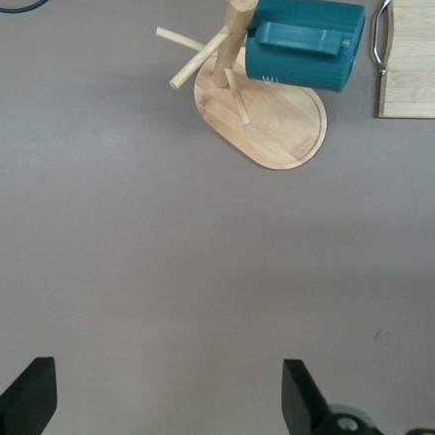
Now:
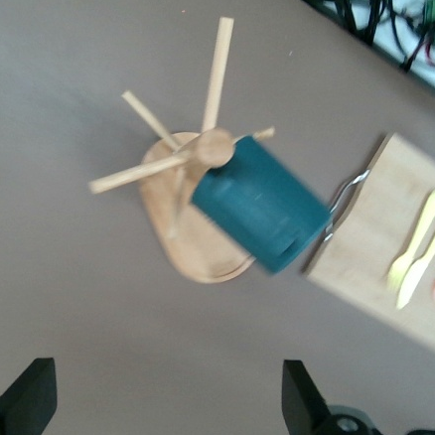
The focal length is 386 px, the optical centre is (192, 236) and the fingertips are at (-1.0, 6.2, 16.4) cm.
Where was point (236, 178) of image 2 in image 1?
[273, 20]
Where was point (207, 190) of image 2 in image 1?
[254, 46]
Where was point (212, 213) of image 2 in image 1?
[265, 67]
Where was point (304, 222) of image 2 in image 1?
[342, 25]
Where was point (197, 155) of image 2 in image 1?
[232, 11]
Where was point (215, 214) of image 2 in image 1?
[268, 65]
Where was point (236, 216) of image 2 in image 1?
[285, 44]
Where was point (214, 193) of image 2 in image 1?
[260, 41]
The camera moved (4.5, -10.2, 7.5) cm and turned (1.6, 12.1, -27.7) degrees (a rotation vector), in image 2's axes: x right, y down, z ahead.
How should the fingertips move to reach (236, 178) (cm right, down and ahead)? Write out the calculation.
Same point in image 1: (273, 20)
Lens distortion: small
Without the rotation = (273, 20) rotated by (-1.6, -12.1, 27.7) degrees = (276, 83)
Disparity in y = 83 − 178 = -95 px
Pixels from centre = 83 − 236 = -153 px
Depth = (focal length × move down − pixels from centre × move ahead) / disparity = (386 × (-10.2) − (-153) × 7.5) / (-95) = (-3937.2 − (-1147.5)) / (-95) = -2789.7 / (-95) = 29.4 cm
Right of the camera = (x − centre x) × depth / focal length = (236 − 192) × 29.4 / 386 = 3.4 cm
Down from the camera = (y − centre y) × depth / focal length = (178 − 236) × 29.4 / 386 = -4.4 cm
From the fingertips = (right, down, depth) − fingertips = (3.4, -4.4, 29.4) − (-1.0, 6.2, 16.4) = (4.4, -10.6, 13.0) cm
Between the fingers? no
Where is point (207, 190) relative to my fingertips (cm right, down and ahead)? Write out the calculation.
Same point in image 1: (254, 46)
Lens distortion: small
Without the rotation = (254, 46) rotated by (-1.6, -12.1, 27.7) degrees = (250, 94)
Disparity in y = 94 − 190 = -96 px
Pixels from centre = 94 − 236 = -142 px
Depth = (focal length × move down − pixels from centre × move ahead) / disparity = (386 × (-10.2) − (-142) × 7.5) / (-96) = (-3937.2 − (-1065)) / (-96) = -2872.2 / (-96) = 29.9 cm
Right of the camera = (x − centre x) × depth / focal length = (207 − 192) × 29.9 / 386 = 1.2 cm
Down from the camera = (y − centre y) × depth / focal length = (190 − 236) × 29.9 / 386 = -3.6 cm
From the fingertips = (right, down, depth) − fingertips = (1.2, -3.6, 29.9) − (-1.0, 6.2, 16.4) = (2.2, -9.8, 13.5) cm
Between the fingers? no
